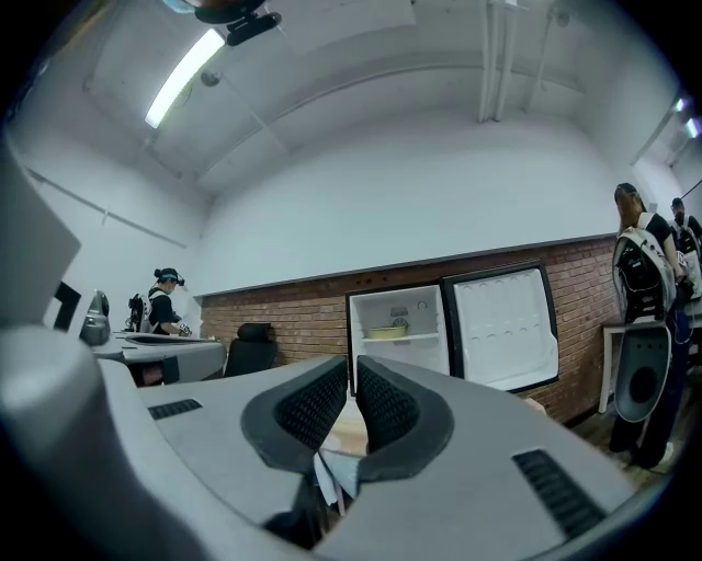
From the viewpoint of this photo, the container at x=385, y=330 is 72.6 centimetres away.
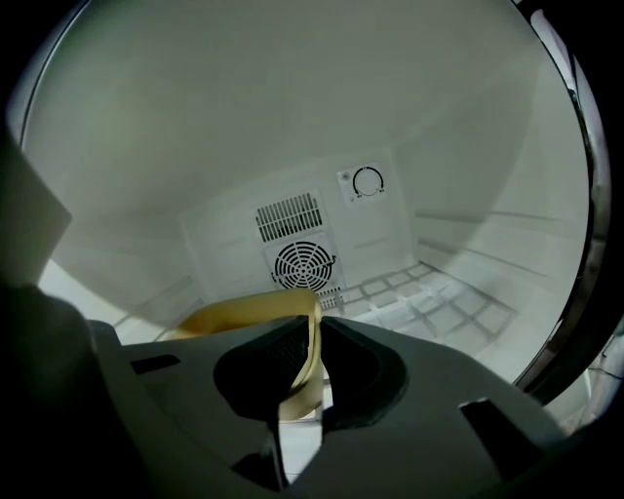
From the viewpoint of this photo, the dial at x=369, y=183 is 19.6 centimetres away.
